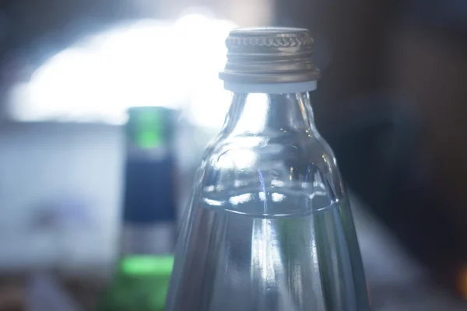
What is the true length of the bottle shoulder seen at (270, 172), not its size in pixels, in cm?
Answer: Roughly 4.8 cm at its longest.
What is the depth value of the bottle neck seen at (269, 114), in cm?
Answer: 29.2 cm.
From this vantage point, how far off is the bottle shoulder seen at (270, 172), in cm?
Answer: Maybe 29.2 cm.
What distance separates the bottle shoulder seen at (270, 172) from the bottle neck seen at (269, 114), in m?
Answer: Around 0.020 m.
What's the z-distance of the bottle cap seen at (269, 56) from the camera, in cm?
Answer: The camera is 26.7 cm from the bottle cap seen at (269, 56).
